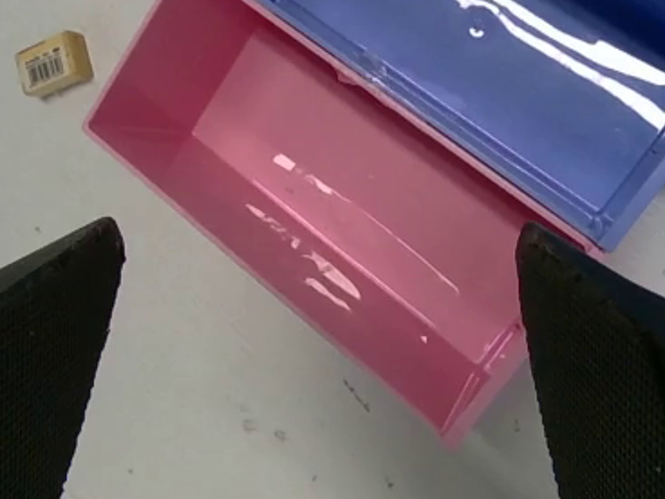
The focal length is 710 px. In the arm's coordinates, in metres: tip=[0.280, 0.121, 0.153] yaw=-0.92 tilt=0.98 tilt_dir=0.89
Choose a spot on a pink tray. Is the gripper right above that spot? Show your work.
Pink tray: at (373, 230)
Spot straight below the gripper: (445, 219)
Offset right in the image: about -0.030 m
Offset up in the image: about -0.005 m
Image right, in the arm's axes = (cos(yaw), sin(yaw)) = (cos(-0.92), sin(-0.92)) = (0.606, -0.796)
Image up, in the arm's axes = (-sin(yaw), cos(yaw)) = (0.796, 0.606)
Move = offset right * image right + offset up * image up = -0.030 * (0.606, -0.796) + (-0.005) * (0.796, 0.606) = (-0.022, 0.021) m
New position = tip + move = (0.280, 0.121) + (-0.022, 0.021) = (0.258, 0.142) m
Distance to move = sqrt((-0.022)^2 + 0.021^2) = 0.030 m
Lined up (within 0.02 m)? 0.030 >= 0.02, so no
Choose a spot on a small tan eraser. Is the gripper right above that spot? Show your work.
Small tan eraser: at (55, 65)
Spot straight below the gripper: (445, 219)
Offset right in the image: about -0.183 m
Offset up in the image: about 0.069 m
Image right, in the arm's axes = (cos(yaw), sin(yaw)) = (cos(-0.92), sin(-0.92)) = (0.606, -0.796)
Image up, in the arm's axes = (-sin(yaw), cos(yaw)) = (0.796, 0.606)
Move = offset right * image right + offset up * image up = -0.183 * (0.606, -0.796) + 0.069 * (0.796, 0.606) = (-0.056, 0.187) m
New position = tip + move = (0.280, 0.121) + (-0.056, 0.187) = (0.224, 0.308) m
Distance to move = sqrt((-0.056)^2 + 0.187^2) = 0.195 m
Lined up (within 0.02 m)? 0.195 >= 0.02, so no
